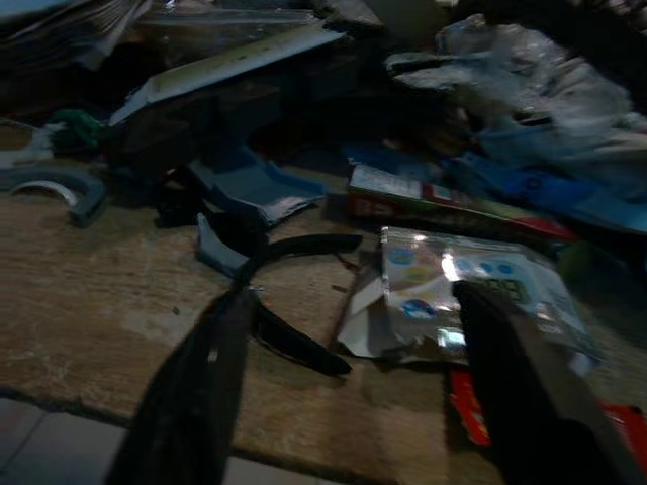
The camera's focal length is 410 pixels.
From where the camera sits, does pixel 360,36 lie nearer than pixel 282,271? (Y/N)
N

Need to know the nearer one: pixel 47,399 or pixel 34,302.
pixel 47,399

Depth estimate for pixel 217,86, please. (Unit: centimeters) No need to be exact.
22

How much distance separates the camera from pixel 208,203 (centimeters)? No need to be exact.
21

In three-dimensional space, how far apart are pixel 217,86 and pixel 631,199 (centimeters)? No need to be exact.
21

Please verify whether the lens is less than 10 cm from pixel 631,199. (Y/N)
N

how far away is pixel 208,203 from pixel 47,399
(Unit: centimeters) No need to be exact.
11

